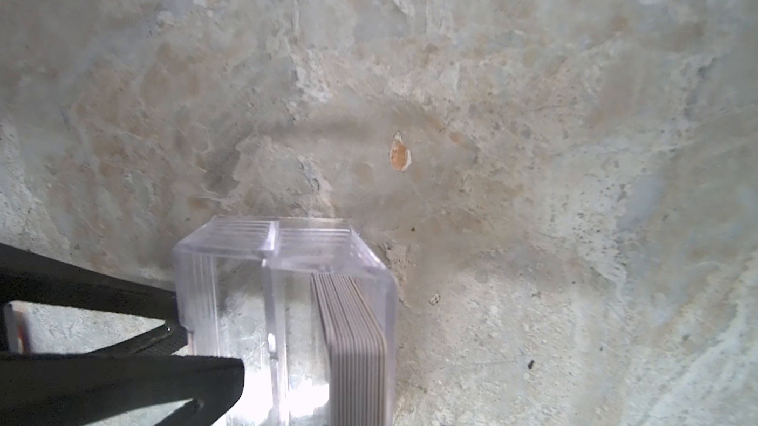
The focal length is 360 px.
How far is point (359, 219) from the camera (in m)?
0.145
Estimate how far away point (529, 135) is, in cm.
13.1
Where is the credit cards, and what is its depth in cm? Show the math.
Location: (357, 371)
Endpoints: (328, 409), (389, 404)
Span in pixels = √((389 - 328)² + (409 - 404)²) = 61 px
Actual span ≈ 1.4 cm
Depth = focal length · actual span / span in pixels = 360 · 1.4 / 61 = 8.3 cm
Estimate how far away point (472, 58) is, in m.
0.130
